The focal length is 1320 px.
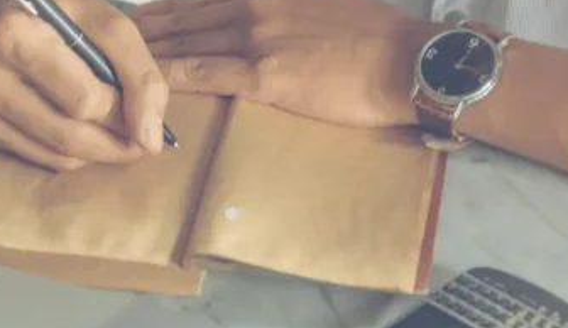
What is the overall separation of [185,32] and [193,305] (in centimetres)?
25

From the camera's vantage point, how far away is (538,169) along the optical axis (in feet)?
2.50

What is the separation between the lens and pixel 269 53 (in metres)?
0.81

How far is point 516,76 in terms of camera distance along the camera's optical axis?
783 millimetres

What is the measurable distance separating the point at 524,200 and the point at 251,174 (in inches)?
6.1

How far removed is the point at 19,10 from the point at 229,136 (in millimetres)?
140

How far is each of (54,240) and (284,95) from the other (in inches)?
6.8

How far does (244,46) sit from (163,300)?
0.70 ft

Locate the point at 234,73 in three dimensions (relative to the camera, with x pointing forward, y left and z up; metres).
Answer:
(0.79, 0.03, 0.05)

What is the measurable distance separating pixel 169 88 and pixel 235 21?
8cm

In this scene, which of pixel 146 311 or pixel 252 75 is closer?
pixel 146 311

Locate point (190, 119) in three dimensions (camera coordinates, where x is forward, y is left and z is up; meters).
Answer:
(0.77, 0.06, 0.03)

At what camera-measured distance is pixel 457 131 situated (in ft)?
2.51

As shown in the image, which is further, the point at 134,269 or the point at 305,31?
the point at 305,31

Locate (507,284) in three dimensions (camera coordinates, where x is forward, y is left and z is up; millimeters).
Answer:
(661, -112, -60)

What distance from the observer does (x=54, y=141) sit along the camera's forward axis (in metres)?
0.73

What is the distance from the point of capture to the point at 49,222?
2.29ft

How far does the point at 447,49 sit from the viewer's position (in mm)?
795

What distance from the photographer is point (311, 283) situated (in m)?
0.68

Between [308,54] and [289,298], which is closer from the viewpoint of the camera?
[289,298]

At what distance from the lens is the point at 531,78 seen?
782 millimetres
